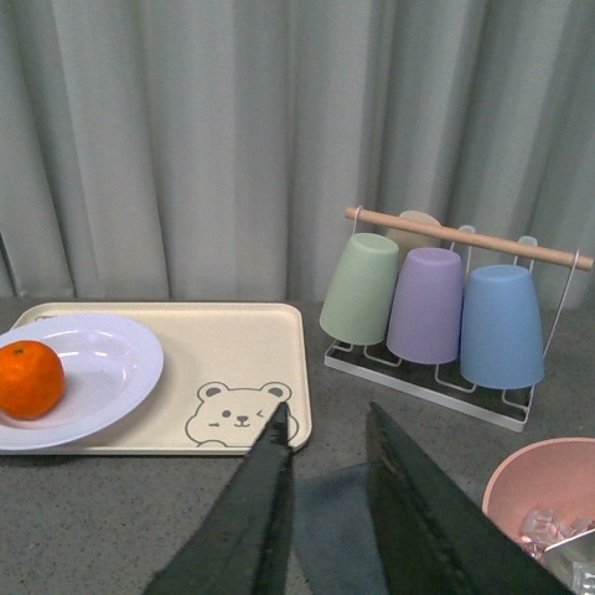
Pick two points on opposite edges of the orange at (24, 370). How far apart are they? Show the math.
True size ≈ 8.1 cm
Edges: (24, 340), (24, 418)
Apparent size = 418 − 340 = 78 px
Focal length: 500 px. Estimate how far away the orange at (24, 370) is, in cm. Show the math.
Distance = focal length × true size / apparent size = 500 × 8.1 / 78 = 51.9 cm
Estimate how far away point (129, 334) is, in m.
0.622
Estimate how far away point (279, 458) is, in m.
0.082
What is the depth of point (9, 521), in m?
0.420
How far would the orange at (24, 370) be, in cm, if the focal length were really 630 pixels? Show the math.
Distance = focal length × true size / apparent size = 630 × 8.1 / 78 = 65.4 cm
